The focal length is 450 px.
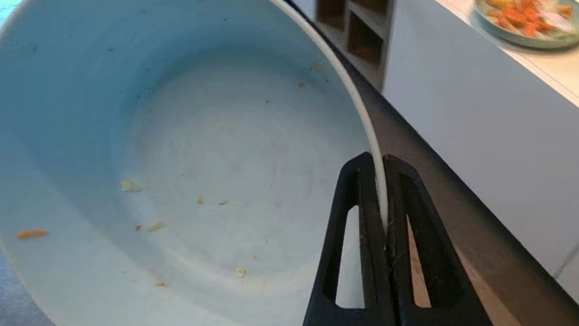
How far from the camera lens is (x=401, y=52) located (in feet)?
3.176

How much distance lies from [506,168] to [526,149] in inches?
2.59

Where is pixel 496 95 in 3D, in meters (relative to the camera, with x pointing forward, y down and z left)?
(0.739, -0.116, -0.356)

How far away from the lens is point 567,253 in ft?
2.269

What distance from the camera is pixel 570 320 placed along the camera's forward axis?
0.787 m

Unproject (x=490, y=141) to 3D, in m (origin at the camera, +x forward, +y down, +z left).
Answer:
(0.788, -0.041, -0.369)

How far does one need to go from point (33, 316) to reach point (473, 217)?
35.13 inches

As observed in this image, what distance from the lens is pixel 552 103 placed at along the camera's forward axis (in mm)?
637

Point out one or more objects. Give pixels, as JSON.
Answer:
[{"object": "deep white bowl", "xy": [173, 168]}]

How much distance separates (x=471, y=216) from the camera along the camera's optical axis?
3.152ft

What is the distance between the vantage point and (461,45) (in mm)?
781

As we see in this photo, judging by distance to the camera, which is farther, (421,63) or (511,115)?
(421,63)

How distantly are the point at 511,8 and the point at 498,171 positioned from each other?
291 mm

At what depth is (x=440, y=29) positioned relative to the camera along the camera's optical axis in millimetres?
825

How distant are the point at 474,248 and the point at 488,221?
0.276 feet

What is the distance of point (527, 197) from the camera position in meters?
0.738

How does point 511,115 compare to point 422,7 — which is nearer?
point 511,115

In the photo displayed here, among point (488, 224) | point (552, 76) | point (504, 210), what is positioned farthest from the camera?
point (488, 224)
